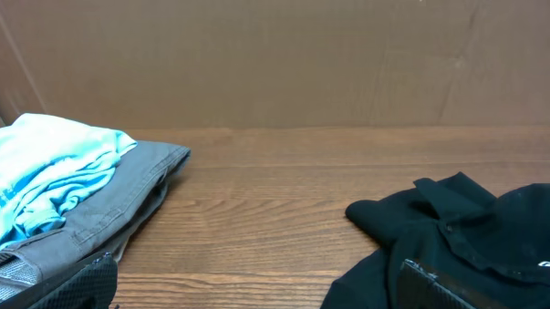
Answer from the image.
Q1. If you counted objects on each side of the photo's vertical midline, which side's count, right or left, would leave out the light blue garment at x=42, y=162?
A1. right

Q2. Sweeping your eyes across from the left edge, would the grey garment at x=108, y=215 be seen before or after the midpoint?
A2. before

